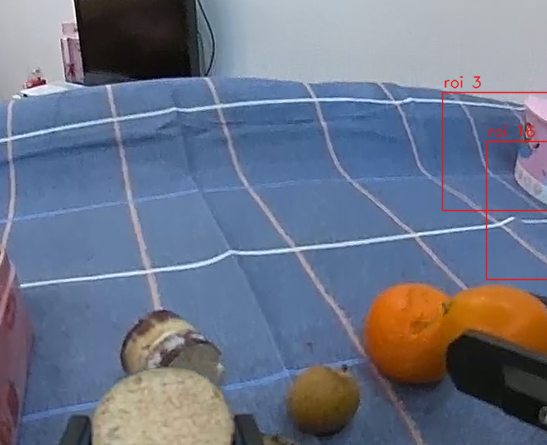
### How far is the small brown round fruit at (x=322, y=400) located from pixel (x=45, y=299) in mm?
155

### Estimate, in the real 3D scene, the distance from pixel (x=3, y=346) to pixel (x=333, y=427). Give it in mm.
131

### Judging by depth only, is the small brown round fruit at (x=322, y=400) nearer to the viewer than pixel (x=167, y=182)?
Yes.

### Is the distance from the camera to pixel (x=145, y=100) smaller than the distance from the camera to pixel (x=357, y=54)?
Yes.

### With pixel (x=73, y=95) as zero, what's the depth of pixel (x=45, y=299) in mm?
-152

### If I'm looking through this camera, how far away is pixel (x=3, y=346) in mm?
153

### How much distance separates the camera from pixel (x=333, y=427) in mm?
163

